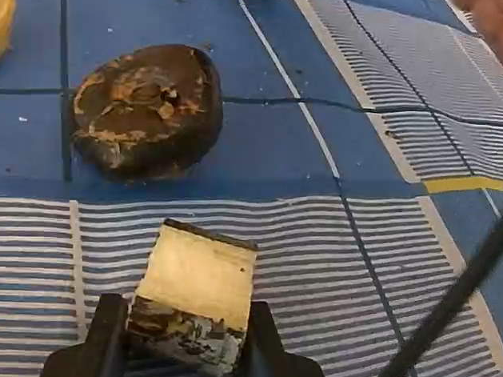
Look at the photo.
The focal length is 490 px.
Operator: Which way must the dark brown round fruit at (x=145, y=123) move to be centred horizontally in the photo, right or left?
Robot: Right
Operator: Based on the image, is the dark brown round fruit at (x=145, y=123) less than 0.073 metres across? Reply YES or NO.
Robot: YES
